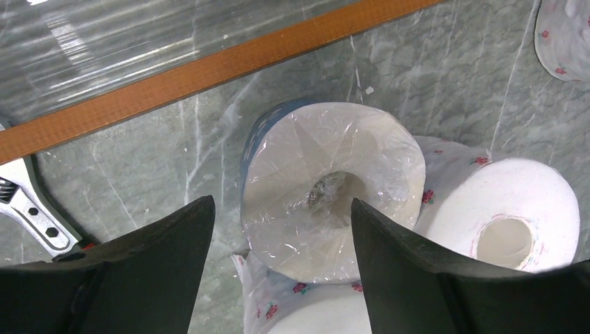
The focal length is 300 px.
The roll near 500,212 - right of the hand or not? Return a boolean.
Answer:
True
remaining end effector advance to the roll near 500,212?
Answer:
11mm
